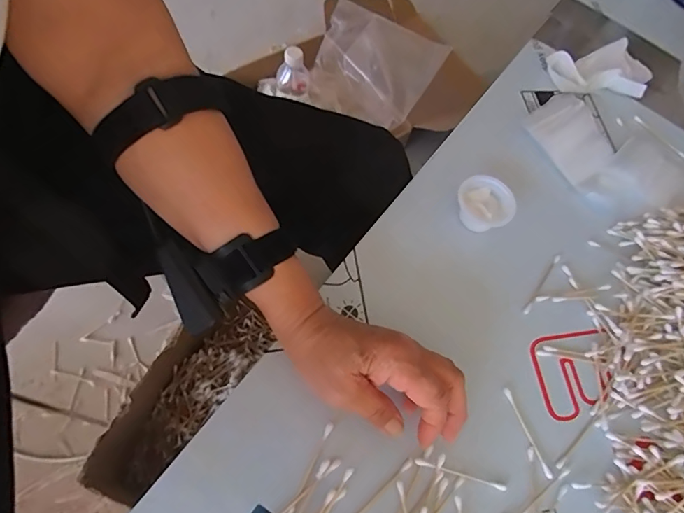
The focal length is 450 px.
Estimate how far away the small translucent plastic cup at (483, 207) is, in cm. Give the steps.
Endpoints: (458, 203), (516, 203)
Physical size: about 5.5 cm
Size in the image = 516 - 458 = 58 px
Depth = focal length * physical size / size in the image = 450 * 5.5 / 58 = 42.7 cm
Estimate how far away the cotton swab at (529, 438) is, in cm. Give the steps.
Endpoints: (505, 387), (551, 479)
Physical size: about 8.2 cm
Size in the image = sqrt((551 - 505)^2 + (479 - 387)^2) = 103 px
Depth = focal length * physical size / size in the image = 450 * 8.2 / 103 = 35.8 cm
